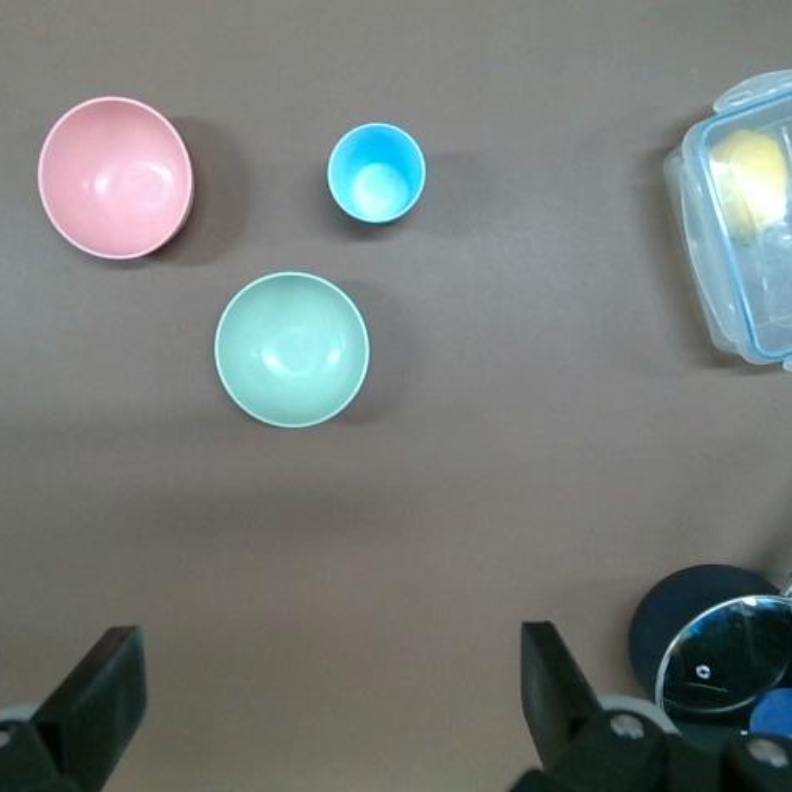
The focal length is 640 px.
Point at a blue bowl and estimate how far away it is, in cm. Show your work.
Position in the image: (375, 164)
Edge pixels: (376, 122), (376, 221)
Apparent span = 221 - 122 = 99 px
Physical span: about 8.6 cm
Distance from the camera = focal length * physical span / apparent span = 640 * 8.6 / 99 = 55.6 cm
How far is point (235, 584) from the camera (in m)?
0.641
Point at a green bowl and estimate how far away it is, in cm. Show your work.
Position in the image: (291, 337)
Edge pixels: (215, 349), (368, 349)
Apparent span = 368 - 215 = 153 px
Physical span: about 13.7 cm
Distance from the camera = focal length * physical span / apparent span = 640 * 13.7 / 153 = 57.3 cm
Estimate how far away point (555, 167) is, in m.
0.577
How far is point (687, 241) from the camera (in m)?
0.573
